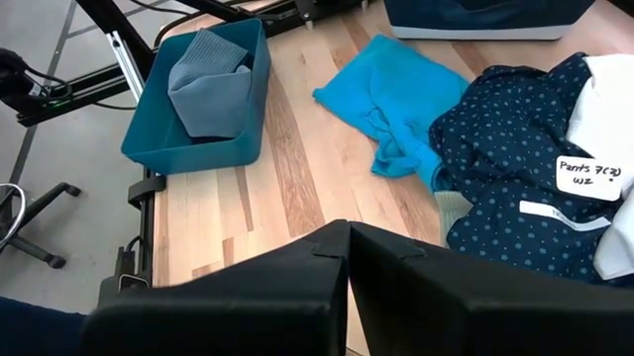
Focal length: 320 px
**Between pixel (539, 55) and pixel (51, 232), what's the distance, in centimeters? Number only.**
203.7

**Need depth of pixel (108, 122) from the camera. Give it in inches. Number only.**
75.7

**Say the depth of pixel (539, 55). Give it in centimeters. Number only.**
44.7

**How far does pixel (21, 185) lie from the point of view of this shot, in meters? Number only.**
1.797

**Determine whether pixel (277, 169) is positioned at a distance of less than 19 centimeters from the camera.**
nope

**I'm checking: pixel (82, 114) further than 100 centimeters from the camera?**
yep

